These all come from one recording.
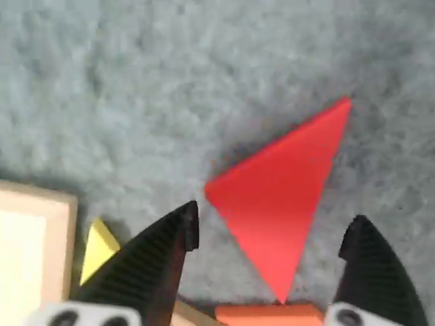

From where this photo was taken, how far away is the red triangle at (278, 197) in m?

0.129

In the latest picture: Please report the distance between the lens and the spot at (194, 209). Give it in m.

0.118

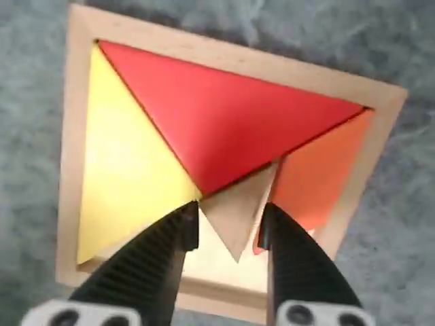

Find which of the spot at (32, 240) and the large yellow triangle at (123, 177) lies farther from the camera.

spot at (32, 240)

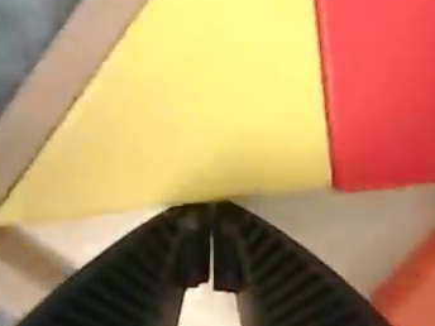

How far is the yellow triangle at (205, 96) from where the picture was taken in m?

0.112

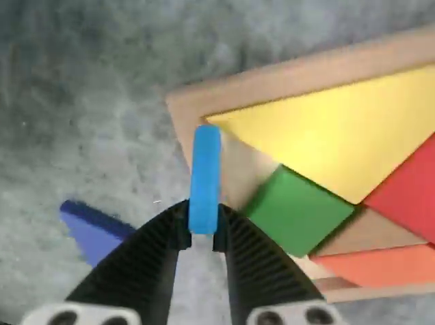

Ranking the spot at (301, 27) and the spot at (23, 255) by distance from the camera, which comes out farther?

spot at (23, 255)

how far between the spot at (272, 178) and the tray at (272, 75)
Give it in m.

0.042

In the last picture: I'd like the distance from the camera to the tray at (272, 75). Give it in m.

0.105

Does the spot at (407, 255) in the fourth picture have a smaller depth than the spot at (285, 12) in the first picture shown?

Nope

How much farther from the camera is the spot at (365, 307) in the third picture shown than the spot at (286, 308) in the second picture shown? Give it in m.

0.022

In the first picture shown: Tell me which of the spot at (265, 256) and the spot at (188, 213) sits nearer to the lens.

spot at (188, 213)

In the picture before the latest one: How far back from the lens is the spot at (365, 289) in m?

0.132

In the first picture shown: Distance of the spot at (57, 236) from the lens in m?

0.135

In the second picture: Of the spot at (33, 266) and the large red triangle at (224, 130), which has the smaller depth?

large red triangle at (224, 130)

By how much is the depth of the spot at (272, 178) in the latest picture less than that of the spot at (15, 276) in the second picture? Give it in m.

0.034

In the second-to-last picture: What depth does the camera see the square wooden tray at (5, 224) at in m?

0.122

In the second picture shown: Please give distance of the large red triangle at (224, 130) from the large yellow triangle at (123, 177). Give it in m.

0.046

